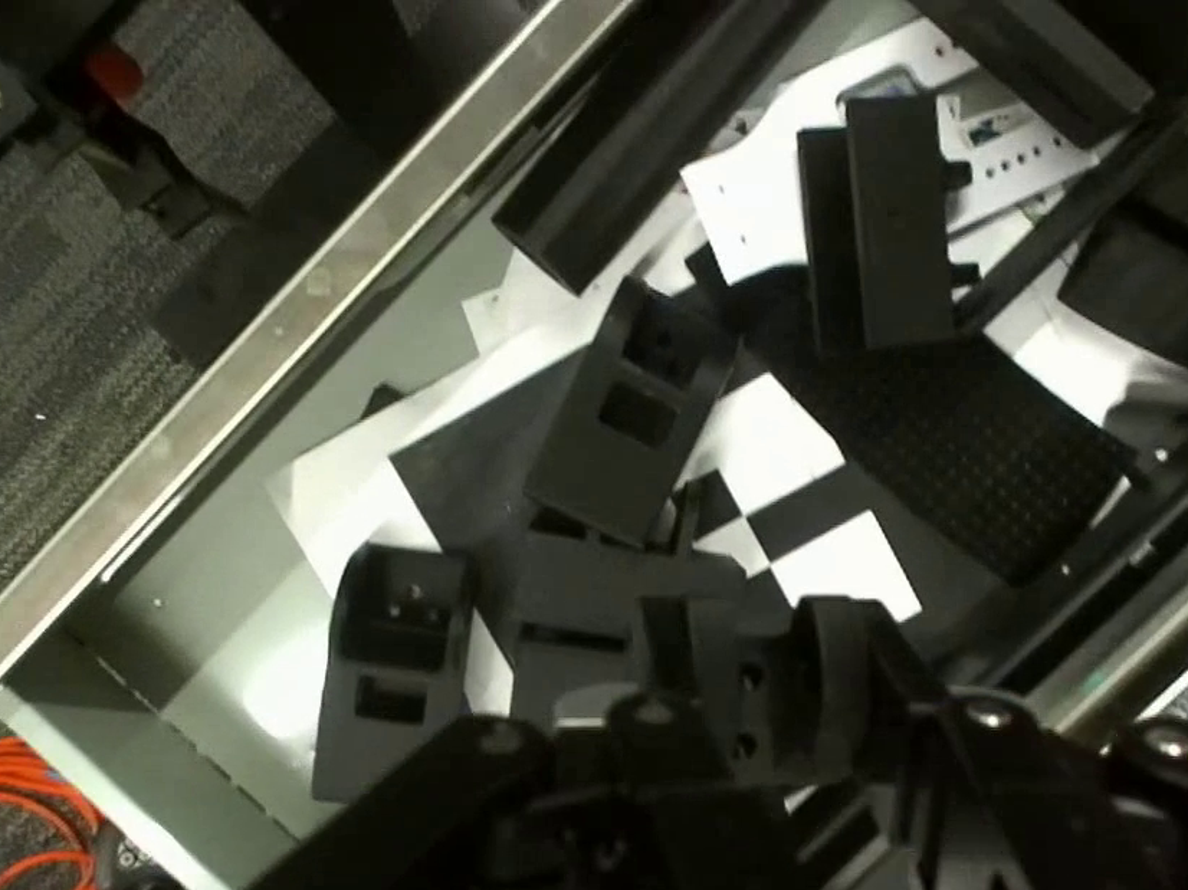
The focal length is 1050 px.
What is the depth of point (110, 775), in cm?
35.5
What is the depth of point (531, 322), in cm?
38.2
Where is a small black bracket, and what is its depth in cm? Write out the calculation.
Location: (396, 699)
Opposite edges: (327, 670), (462, 687)
Size in pixels = √((462 − 327)² + (687 − 670)²) = 136 px
True size ≈ 4.6 cm
Distance = focal length × true size / size in pixels = 1050 × 4.6 / 136 = 35.5 cm
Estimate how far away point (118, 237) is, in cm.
106.1
